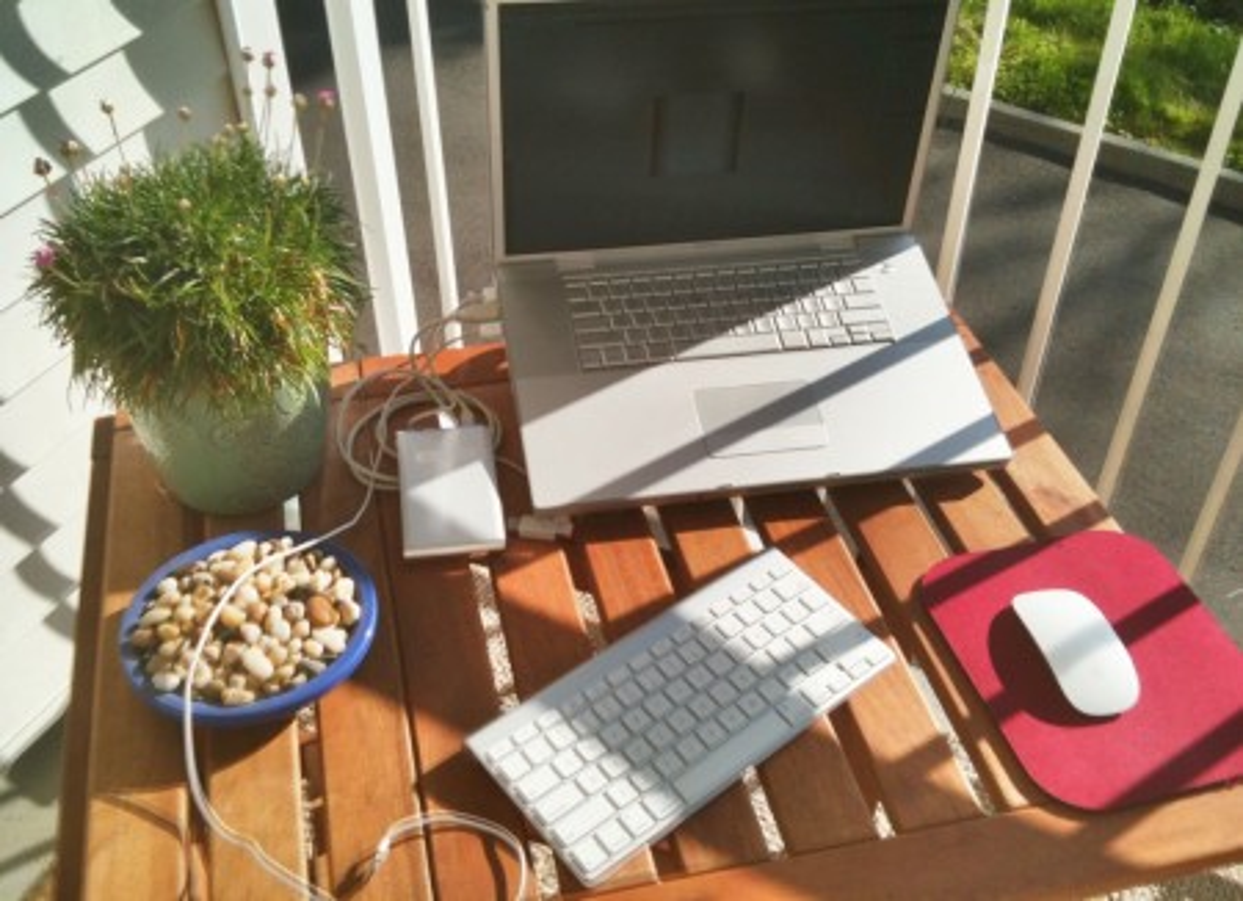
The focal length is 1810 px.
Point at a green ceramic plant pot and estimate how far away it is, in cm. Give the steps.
Pixel: (236, 451)
Opposite edges: (153, 460), (321, 443)
Size in the image = sqrt((321 - 153)**2 + (460 - 443)**2) = 169 px
True size ~ 12.5 cm
Depth = focal length * true size / size in the image = 1810 * 12.5 / 169 = 133.9 cm
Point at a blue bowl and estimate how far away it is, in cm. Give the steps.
Pixel: (263, 703)
Opposite edges: (122, 664), (377, 614)
Size in the image = sqrt((377 - 122)**2 + (664 - 614)**2) = 260 px
True size ~ 17.1 cm
Depth = focal length * true size / size in the image = 1810 * 17.1 / 260 = 119.0 cm
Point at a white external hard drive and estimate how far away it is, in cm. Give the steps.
Pixel: (448, 493)
Opposite edges: (440, 429), (457, 551)
Size in the image = sqrt((457 - 440)**2 + (551 - 429)**2) = 123 px
True size ~ 9.3 cm
Depth = focal length * true size / size in the image = 1810 * 9.3 / 123 = 136.9 cm
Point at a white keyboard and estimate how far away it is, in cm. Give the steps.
Pixel: (678, 711)
Opposite edges: (523, 811), (843, 612)
Size in the image = sqrt((843 - 523)**2 + (811 - 612)**2) = 377 px
True size ~ 25.6 cm
Depth = focal length * true size / size in the image = 1810 * 25.6 / 377 = 122.9 cm
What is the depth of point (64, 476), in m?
1.79
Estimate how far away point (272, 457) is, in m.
1.35
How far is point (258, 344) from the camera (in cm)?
125.8
